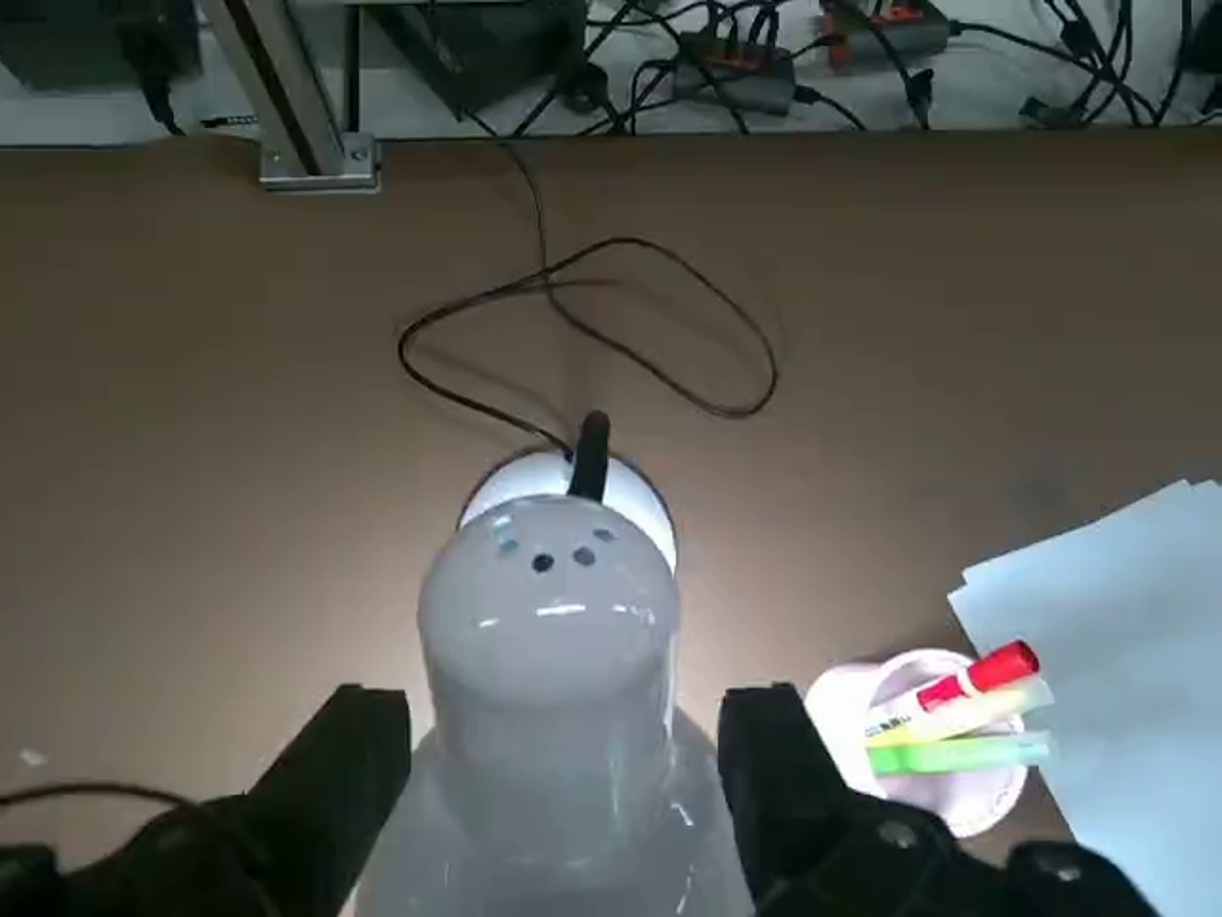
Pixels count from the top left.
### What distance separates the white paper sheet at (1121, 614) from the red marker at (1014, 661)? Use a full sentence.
distance from the white paper sheet at (1121, 614) to the red marker at (1014, 661) is roughly 0.206 metres

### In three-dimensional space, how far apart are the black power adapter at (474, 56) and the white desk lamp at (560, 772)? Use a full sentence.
distance from the black power adapter at (474, 56) to the white desk lamp at (560, 772) is roughly 0.521 metres

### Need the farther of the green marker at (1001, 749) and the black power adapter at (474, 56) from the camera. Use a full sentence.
Depth comparison of the green marker at (1001, 749) and the black power adapter at (474, 56): the farther is the black power adapter.

